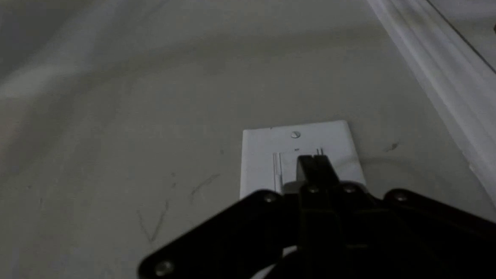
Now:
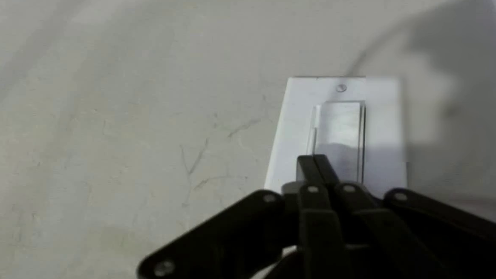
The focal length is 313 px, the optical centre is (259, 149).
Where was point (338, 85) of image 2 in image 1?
[292, 132]
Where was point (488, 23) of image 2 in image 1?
[403, 70]
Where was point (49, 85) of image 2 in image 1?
out of view
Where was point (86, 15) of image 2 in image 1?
[11, 90]
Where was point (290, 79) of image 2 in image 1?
[245, 131]
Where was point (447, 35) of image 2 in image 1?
[374, 82]
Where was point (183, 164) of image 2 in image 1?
[142, 231]
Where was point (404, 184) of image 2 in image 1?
hidden
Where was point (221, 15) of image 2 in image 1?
[165, 80]
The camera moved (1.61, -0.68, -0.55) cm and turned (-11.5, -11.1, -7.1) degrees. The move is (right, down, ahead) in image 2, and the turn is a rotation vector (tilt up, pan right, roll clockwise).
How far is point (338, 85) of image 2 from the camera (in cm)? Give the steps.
In image 1: (292, 132)
Lens distortion: small
With the camera's turn undone = (292, 132) rotated by (11.5, 11.1, 7.1) degrees = (364, 74)
Parallax in x = 364 - 338 = 26 px
Pixels from centre = 364 - 259 = 105 px
Depth = (focal length · move right - pixels from centre · move ahead) / parallax = (313 · 1.61 - 105 · (-0.55)) / 26 = (503.93 - (-57.75)) / 26 = 561.68 / 26 = 21.6 cm
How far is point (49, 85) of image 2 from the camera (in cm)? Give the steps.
In image 1: out of view, so can't triangulate
Estimated depth ≈ 29.6 cm
